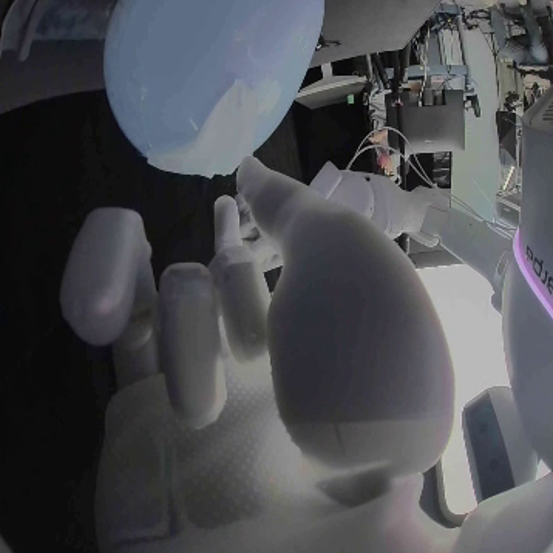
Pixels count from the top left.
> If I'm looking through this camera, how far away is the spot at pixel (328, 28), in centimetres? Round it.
30 cm
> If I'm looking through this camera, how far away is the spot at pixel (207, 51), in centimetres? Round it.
9 cm
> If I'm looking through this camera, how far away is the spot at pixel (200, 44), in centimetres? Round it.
8 cm
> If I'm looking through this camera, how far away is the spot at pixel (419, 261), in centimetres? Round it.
226 cm
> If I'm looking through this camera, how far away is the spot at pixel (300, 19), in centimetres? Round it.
9 cm
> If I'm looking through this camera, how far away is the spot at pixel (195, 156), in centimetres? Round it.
15 cm
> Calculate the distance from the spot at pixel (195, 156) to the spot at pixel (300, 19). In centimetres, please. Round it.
11 cm
